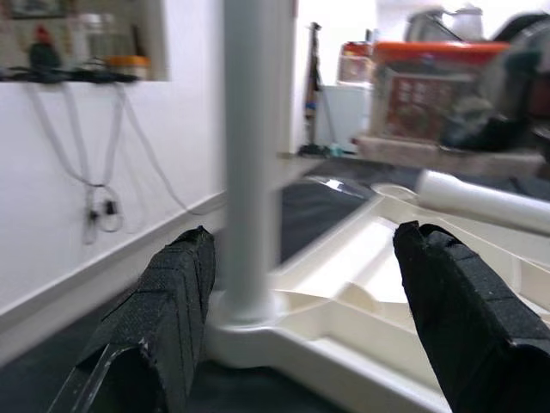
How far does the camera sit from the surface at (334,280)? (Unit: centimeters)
It's 29.7 centimeters away.
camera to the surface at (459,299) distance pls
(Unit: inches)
Approximately 2.8 inches.
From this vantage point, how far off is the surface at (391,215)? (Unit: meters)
Depth: 0.436 meters.
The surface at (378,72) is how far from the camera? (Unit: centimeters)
The camera is 104.4 centimeters from the surface at (378,72).
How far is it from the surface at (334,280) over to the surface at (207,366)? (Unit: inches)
About 4.8 inches.
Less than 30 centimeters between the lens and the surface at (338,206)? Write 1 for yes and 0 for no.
0
